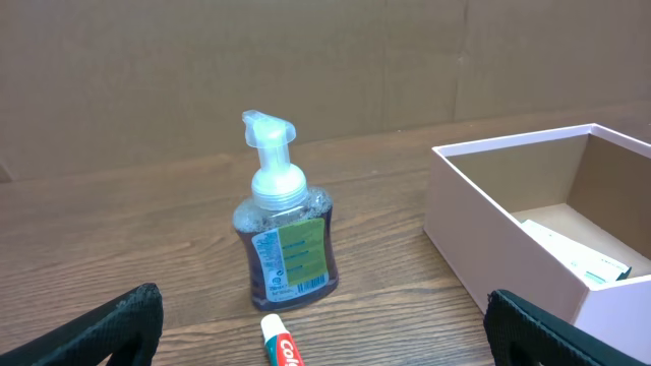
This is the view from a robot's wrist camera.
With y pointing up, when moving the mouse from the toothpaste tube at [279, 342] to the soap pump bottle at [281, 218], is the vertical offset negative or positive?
Positive
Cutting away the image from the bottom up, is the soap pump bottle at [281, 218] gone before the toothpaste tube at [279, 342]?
No
